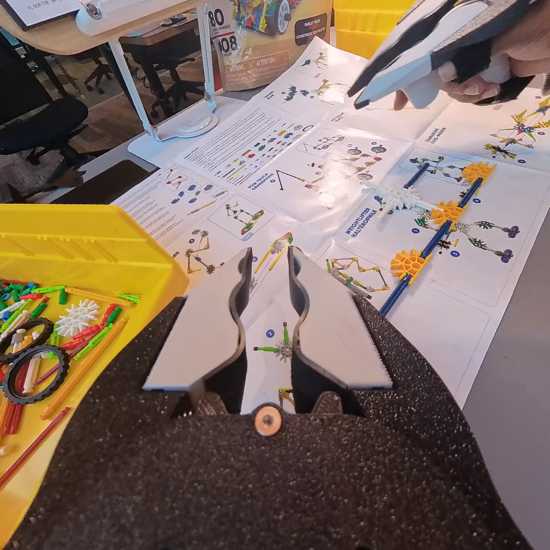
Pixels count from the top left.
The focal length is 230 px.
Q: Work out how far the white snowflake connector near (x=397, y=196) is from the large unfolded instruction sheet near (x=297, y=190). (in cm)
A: 11.0 cm
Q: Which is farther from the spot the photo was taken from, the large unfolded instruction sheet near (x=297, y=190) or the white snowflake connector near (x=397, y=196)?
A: The large unfolded instruction sheet
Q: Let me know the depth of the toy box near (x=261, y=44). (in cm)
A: 43.2 cm
